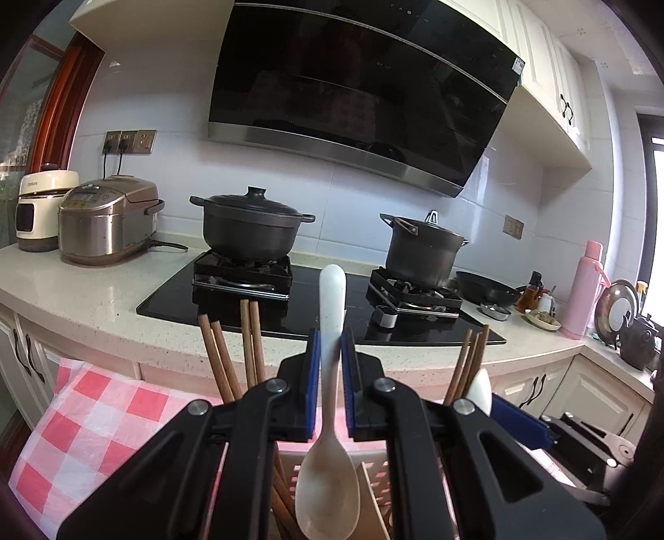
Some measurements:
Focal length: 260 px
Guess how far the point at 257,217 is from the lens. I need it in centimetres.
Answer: 47.7 centimetres
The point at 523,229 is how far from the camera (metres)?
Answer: 1.096 metres
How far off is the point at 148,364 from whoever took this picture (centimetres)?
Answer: 27.9 centimetres
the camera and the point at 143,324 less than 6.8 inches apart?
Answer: no
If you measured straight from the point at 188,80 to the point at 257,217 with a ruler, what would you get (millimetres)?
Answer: 711 millimetres
